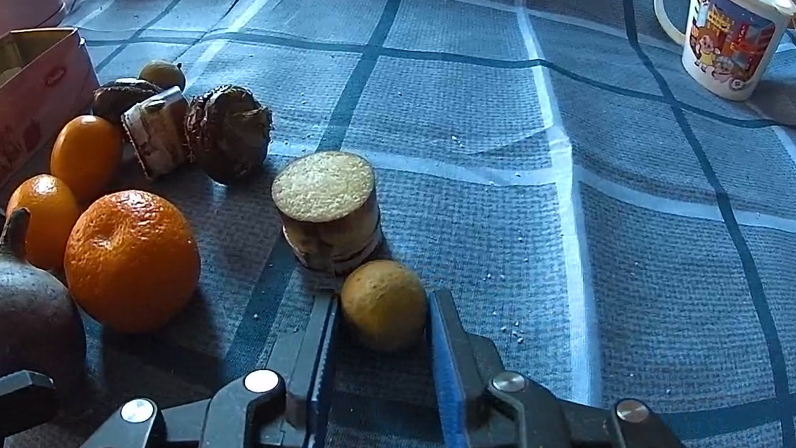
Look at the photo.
Operator: Teleop here, how wide is the small yellow fruit so I can set the jaws in metres? Digits only.
Robot: 0.024
